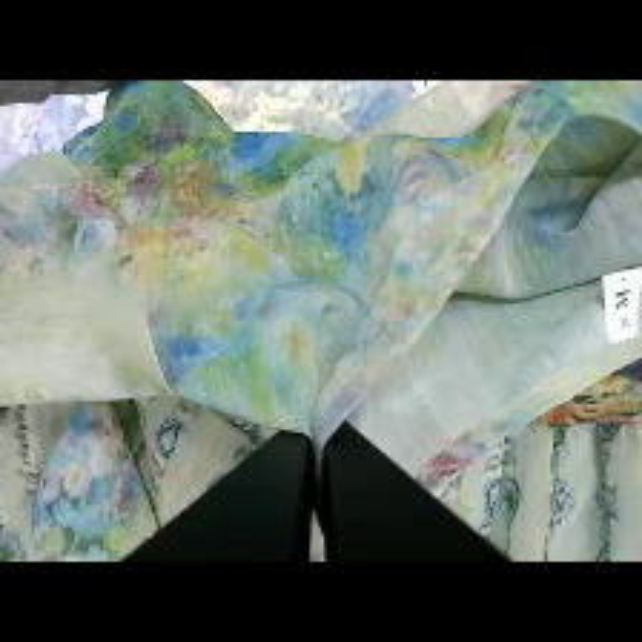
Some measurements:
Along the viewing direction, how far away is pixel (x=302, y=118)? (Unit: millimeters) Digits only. 301
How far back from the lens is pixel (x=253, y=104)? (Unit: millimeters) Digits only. 301
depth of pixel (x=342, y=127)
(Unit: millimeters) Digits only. 300
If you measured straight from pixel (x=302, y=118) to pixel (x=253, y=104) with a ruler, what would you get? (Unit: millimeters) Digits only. 22
